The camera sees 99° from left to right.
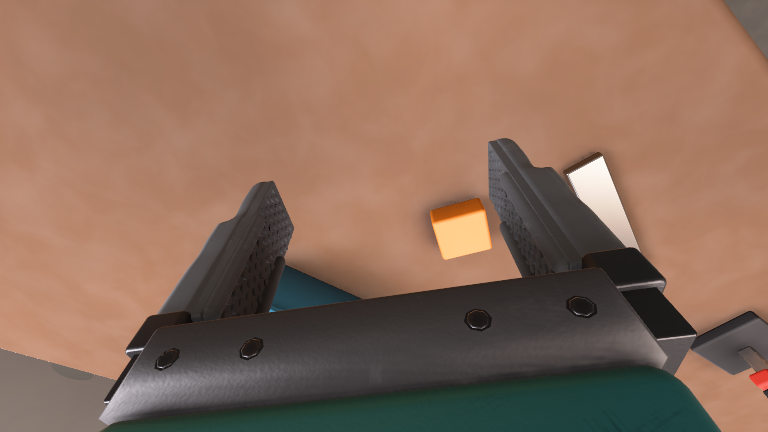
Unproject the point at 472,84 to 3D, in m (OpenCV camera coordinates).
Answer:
(0.063, -0.093, 0.236)

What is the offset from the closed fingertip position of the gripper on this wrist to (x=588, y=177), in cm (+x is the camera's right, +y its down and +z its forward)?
(16.6, -1.8, 11.7)

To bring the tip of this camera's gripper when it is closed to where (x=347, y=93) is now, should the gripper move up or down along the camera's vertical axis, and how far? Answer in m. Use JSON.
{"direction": "up", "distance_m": 0.075}

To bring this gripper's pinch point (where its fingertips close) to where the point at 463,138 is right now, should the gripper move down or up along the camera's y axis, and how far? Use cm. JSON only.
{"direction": "up", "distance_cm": 4.7}

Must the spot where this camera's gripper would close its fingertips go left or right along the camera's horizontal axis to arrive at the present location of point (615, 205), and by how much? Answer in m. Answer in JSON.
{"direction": "right", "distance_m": 0.199}

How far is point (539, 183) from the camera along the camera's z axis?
0.348 feet

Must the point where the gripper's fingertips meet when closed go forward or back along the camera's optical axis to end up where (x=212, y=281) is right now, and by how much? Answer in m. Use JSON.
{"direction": "back", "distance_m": 0.054}

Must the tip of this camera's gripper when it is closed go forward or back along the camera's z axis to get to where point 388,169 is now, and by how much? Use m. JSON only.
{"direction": "forward", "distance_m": 0.121}

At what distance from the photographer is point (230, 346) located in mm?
66

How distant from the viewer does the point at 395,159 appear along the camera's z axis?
0.882 ft

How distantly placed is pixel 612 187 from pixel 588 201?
0.020 metres

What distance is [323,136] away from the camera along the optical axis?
0.257 metres

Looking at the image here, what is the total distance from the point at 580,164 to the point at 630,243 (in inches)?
4.23

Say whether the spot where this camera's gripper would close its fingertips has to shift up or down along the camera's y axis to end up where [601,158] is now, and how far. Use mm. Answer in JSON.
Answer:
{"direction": "up", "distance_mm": 32}

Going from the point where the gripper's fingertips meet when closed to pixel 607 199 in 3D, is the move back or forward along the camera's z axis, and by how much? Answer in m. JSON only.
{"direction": "forward", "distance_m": 0.129}

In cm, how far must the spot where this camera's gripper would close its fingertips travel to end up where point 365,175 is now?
12.7

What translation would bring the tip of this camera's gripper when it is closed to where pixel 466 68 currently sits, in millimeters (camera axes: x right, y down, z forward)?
(57, -89, 76)

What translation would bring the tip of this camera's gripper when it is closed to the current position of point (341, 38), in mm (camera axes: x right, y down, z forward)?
(-28, -104, 66)

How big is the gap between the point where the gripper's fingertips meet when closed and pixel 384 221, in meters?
0.152
